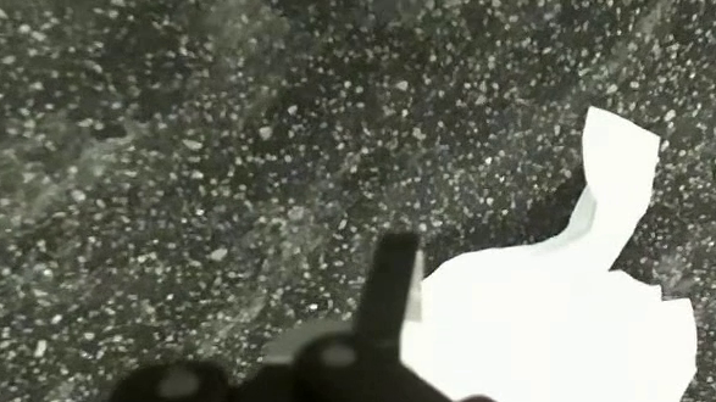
Is point (x=329, y=381) out past 30 centimetres from the camera? (yes/no)
=> no
Work out how far the wad located at (x=553, y=357) is from the camera's viewpoint. Roughly is fine.
=> approx. 32 centimetres
Find the depth of point (x=231, y=258). Roughly is fine.
=> approx. 30 centimetres
What's the z-distance of point (x=211, y=1) from the camera? Roughly is fine.
=> approx. 25 centimetres
Can you measure point (x=397, y=196) to the wad located at (x=553, y=357)? Roughly is fine.
=> approx. 8 centimetres
depth from camera for point (x=397, y=196)
Roughly is fine.
=> approx. 30 centimetres
I'm wondering how far point (x=211, y=1) is from point (x=231, y=258). Roughly is fine.
=> approx. 9 centimetres
